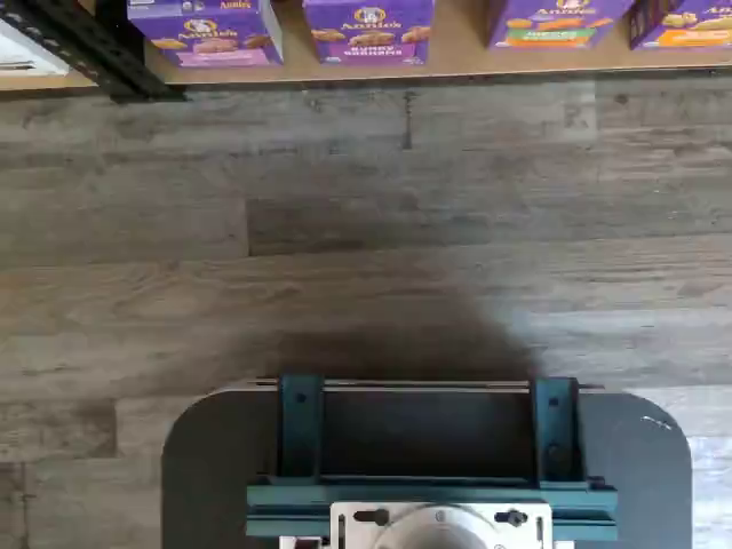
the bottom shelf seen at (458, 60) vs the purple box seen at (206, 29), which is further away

The bottom shelf is further away.

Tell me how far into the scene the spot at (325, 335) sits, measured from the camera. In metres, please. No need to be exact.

0.99 metres, roughly.

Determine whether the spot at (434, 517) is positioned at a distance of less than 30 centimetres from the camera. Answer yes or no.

no

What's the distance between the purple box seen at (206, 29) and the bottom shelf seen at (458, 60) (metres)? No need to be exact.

0.34 metres

